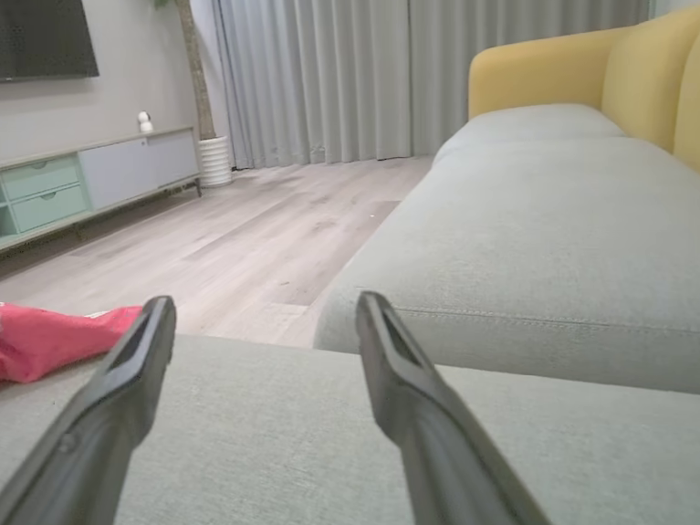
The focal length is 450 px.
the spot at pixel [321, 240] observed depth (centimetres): 189.1
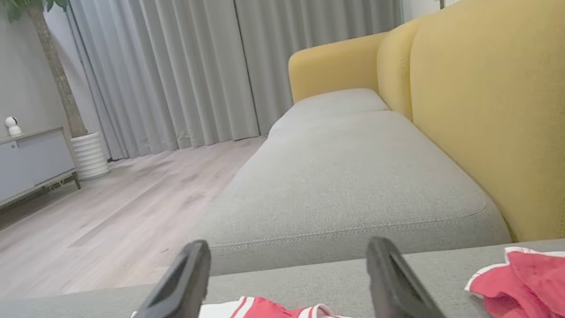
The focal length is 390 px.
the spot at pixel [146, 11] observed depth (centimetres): 380.9
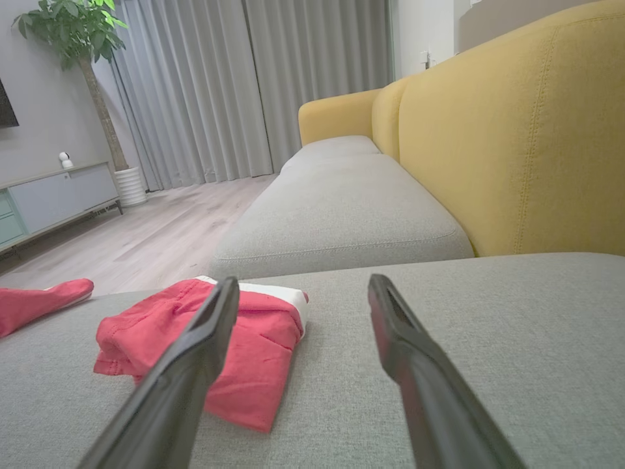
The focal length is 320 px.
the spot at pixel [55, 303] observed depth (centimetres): 44.9
